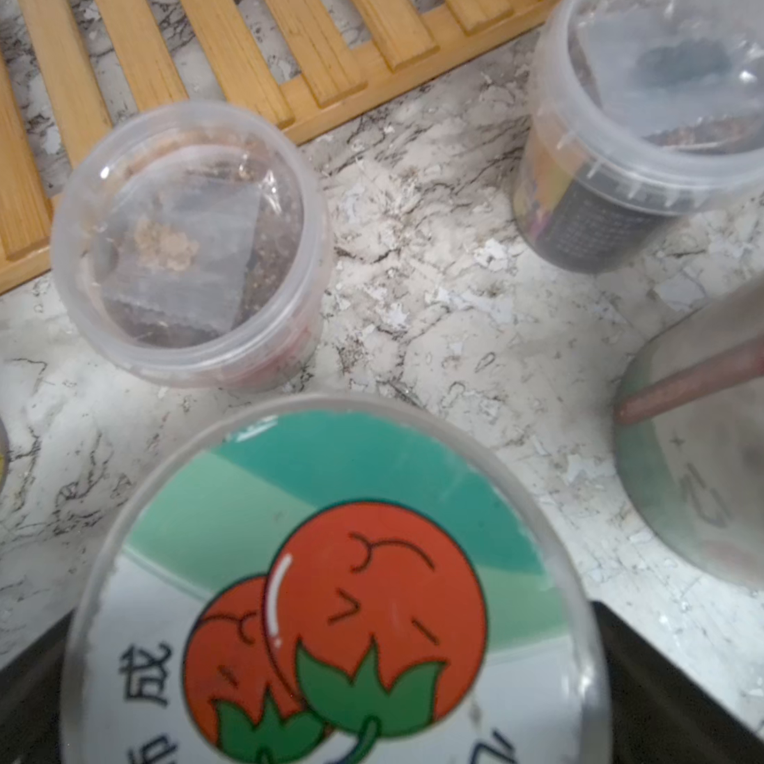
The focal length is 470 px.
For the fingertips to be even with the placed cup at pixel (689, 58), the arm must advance 7.9 centimeters.
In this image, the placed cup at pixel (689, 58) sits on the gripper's right.
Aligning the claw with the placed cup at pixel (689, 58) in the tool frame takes 9.1 centimeters to the right and 9.8 centimeters up.
